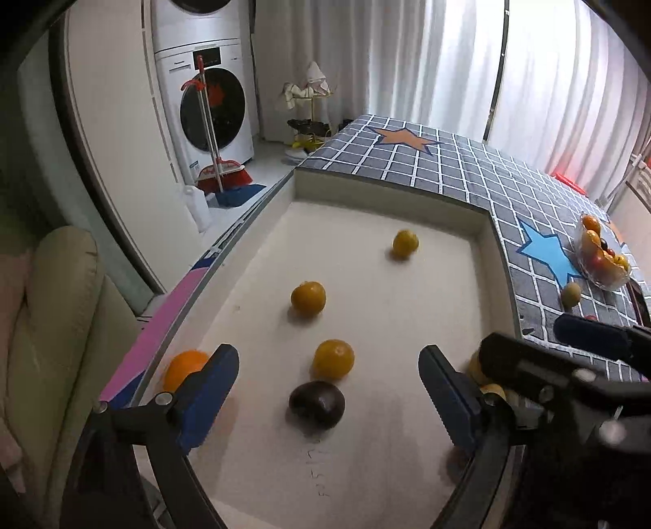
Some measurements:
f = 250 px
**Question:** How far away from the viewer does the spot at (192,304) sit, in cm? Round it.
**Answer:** 14 cm

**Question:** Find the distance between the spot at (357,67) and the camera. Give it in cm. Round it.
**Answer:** 110 cm

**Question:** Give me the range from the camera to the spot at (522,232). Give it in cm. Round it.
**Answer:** 25 cm

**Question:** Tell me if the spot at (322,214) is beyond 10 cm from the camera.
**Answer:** yep

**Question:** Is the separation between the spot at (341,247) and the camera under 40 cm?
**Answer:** yep

